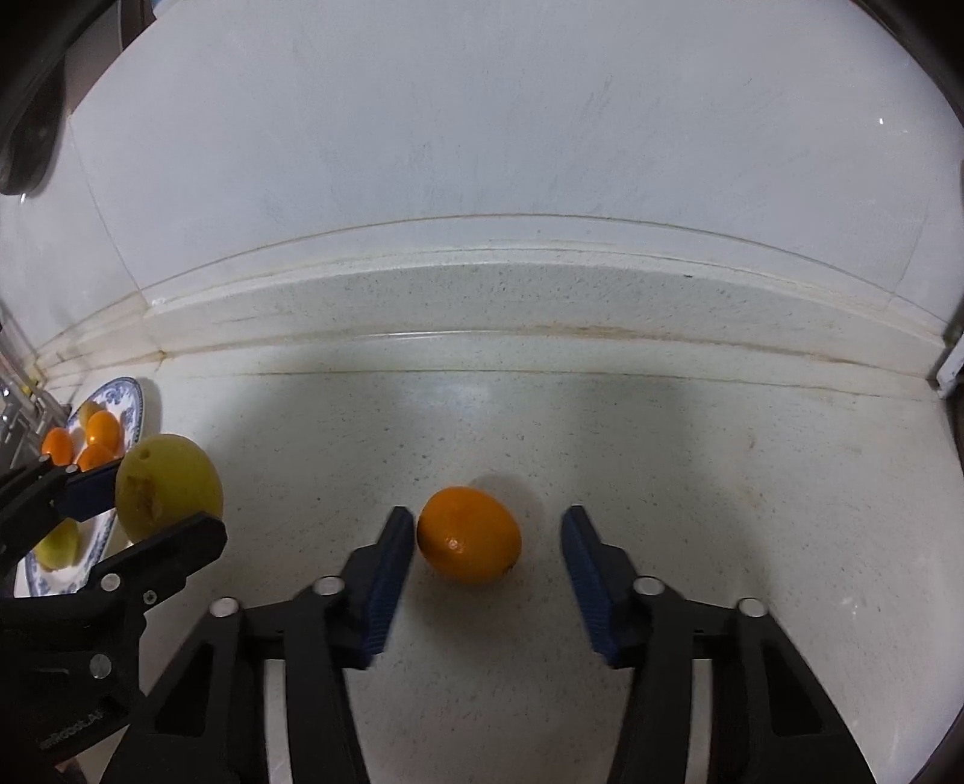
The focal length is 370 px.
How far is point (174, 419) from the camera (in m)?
0.182
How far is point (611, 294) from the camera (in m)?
0.171
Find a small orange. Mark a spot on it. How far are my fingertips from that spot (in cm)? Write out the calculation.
Where the fingertips would meet: at (490, 517), depth ≈ 12.9 cm
Small orange: at (469, 534), depth ≈ 10.8 cm
Forward = object depth - fingertip depth = 10.8 - 12.9 = -2.1 cm
Right of the fingertips ≈ -0.6 cm
Down from the fingertips ≈ -0.1 cm
Straight-line distance = sqrt(forward^2 + right^2 + down^2) = sqrt((-2.1)^2 + (-0.6)^2 + (-0.1)^2) = 2.2 cm
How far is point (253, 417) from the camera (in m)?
0.176
